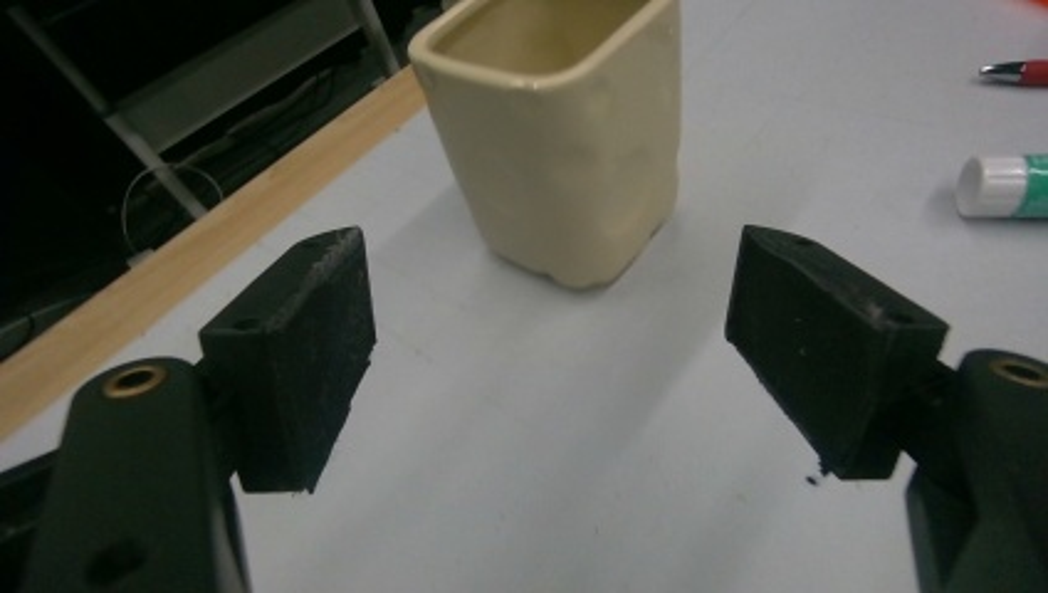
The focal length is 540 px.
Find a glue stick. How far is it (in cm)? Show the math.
Position in the image: (1002, 184)
Edges: (1001, 156), (1001, 216)
Size in the image = 216 − 156 = 60 px
Actual size ≈ 2.4 cm
Distance = focal length × actual size ÷ size in the image = 540 × 2.4 ÷ 60 = 21.6 cm
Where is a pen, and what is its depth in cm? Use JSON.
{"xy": [1014, 72], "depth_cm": 26.7}
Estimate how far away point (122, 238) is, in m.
1.414
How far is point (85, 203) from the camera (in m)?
1.314
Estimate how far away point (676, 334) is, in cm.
22.5
